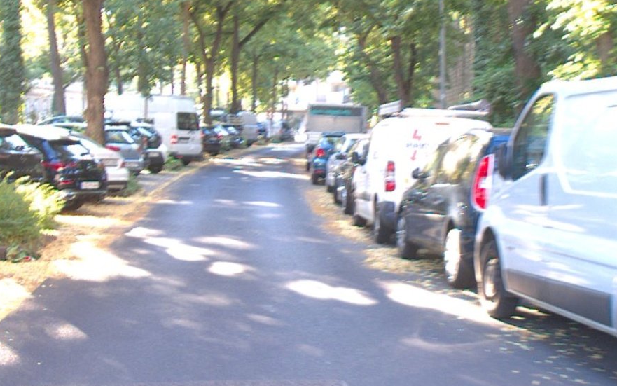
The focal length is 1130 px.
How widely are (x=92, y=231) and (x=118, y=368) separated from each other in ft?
36.0

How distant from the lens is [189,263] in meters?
13.9

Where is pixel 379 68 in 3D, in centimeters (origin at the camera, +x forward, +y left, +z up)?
(5645, -360, 595)

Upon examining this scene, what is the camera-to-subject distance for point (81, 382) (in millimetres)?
7469

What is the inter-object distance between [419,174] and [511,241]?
4344 mm

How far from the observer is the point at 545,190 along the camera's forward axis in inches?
341

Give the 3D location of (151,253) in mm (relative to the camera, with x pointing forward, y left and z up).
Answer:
(15138, 2081, -756)

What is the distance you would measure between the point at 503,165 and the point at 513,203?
0.32 metres

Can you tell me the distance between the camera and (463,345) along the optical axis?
339 inches

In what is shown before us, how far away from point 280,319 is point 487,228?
2177mm

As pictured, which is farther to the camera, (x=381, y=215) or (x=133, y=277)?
(x=381, y=215)

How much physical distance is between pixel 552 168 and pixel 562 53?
15.1 m

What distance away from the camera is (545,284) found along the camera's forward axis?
863 cm

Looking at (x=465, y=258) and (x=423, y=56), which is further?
(x=423, y=56)

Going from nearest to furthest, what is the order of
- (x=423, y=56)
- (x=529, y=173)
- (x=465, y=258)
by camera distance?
(x=529, y=173)
(x=465, y=258)
(x=423, y=56)

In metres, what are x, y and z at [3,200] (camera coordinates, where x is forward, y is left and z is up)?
(15.04, 4.01, -0.09)

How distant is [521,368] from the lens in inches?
306

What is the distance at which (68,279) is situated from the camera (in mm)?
12403

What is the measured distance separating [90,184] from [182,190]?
10.2 metres

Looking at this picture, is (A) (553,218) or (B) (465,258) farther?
(B) (465,258)

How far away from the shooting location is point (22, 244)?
1357 cm

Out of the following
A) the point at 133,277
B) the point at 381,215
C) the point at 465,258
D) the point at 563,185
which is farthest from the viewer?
the point at 381,215

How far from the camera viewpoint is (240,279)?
1236 centimetres
